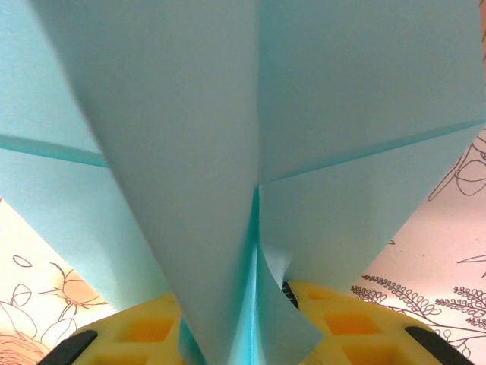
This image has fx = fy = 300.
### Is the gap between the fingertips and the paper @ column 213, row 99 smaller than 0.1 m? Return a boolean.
true

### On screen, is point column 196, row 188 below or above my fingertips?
above

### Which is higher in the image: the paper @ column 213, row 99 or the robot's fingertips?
the paper @ column 213, row 99

